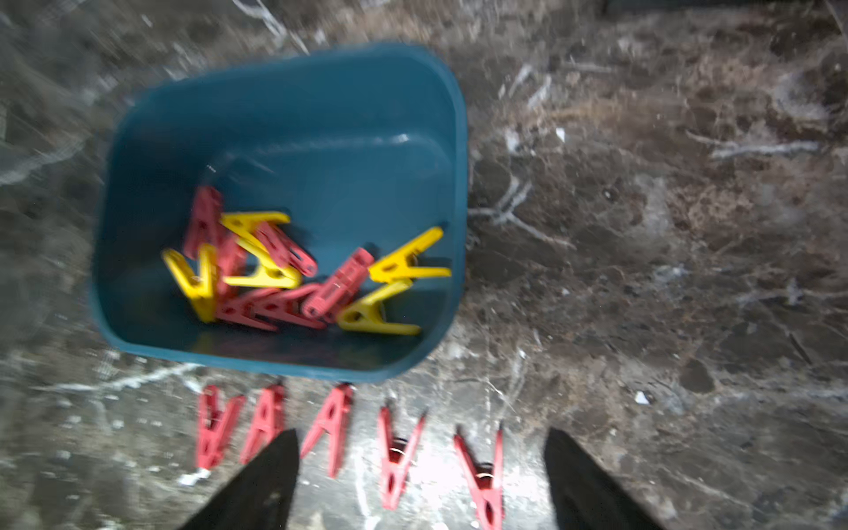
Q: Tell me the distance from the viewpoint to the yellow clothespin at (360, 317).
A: About 0.208 meters
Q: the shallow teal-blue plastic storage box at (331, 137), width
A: About 0.163 meters
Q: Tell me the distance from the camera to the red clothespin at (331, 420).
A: About 0.202 meters
